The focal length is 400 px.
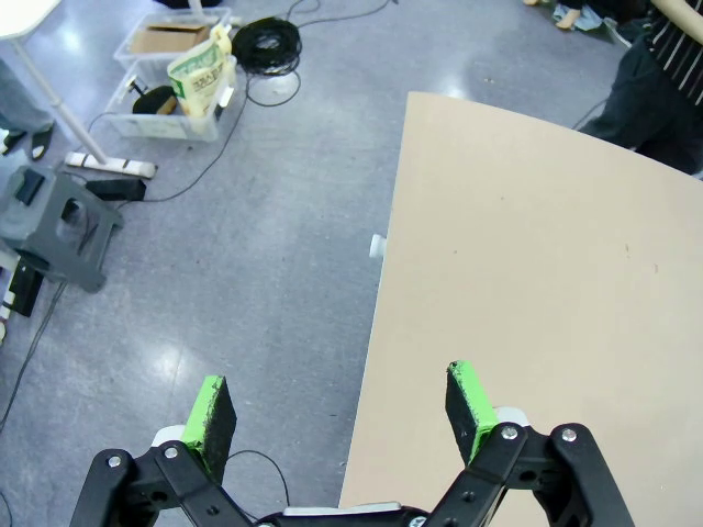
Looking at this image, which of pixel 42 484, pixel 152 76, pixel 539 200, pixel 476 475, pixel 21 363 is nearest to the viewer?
pixel 476 475

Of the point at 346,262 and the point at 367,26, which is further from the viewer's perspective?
the point at 367,26

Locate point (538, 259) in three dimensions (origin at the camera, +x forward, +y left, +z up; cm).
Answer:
(43.1, -21.9, 1.1)

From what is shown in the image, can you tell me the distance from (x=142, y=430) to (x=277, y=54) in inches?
68.06

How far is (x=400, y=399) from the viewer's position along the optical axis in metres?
0.38

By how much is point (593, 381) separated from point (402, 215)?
0.30 m

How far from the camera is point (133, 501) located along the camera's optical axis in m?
0.08

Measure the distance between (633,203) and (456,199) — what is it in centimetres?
27.4

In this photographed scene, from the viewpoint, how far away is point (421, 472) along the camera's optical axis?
1.181 feet

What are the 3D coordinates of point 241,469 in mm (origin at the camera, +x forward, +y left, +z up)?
(1167, 361, -659)

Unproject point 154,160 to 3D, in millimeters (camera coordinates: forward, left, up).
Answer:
(1556, 859, 474)

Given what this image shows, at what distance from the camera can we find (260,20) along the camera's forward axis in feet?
5.82

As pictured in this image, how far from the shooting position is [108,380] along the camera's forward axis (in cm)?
126.0

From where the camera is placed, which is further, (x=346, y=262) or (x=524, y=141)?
(x=346, y=262)

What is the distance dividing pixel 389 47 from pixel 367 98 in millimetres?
366

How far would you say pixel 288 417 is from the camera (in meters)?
1.22

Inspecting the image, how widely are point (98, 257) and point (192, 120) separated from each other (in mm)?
673

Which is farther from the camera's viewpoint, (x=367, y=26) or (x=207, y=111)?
(x=367, y=26)

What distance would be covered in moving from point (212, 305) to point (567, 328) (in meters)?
1.19

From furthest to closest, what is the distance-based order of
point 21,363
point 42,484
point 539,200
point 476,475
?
point 21,363
point 42,484
point 539,200
point 476,475

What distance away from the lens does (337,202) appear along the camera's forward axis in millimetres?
1457

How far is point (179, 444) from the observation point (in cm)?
9.2

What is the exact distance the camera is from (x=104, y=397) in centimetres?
123.8
